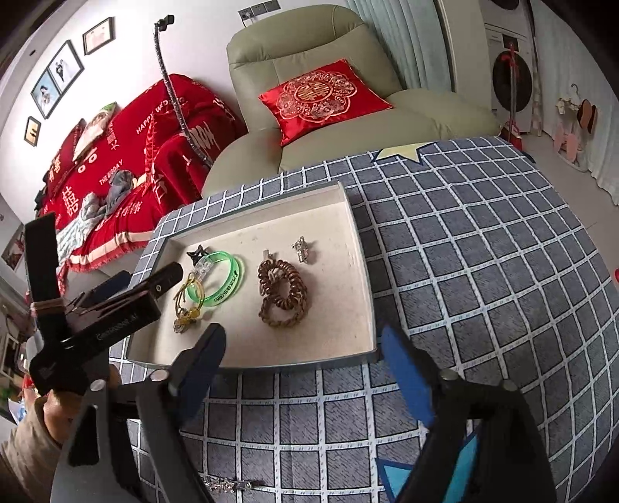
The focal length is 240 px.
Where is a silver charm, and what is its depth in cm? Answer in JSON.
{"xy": [301, 247], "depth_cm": 25.7}
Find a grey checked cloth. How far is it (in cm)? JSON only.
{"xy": [482, 262], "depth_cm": 18.9}
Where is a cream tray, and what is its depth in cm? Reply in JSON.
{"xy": [336, 332], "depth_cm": 20.3}
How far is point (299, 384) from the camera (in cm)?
18.6
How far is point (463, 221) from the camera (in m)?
0.225
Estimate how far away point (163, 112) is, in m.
1.032
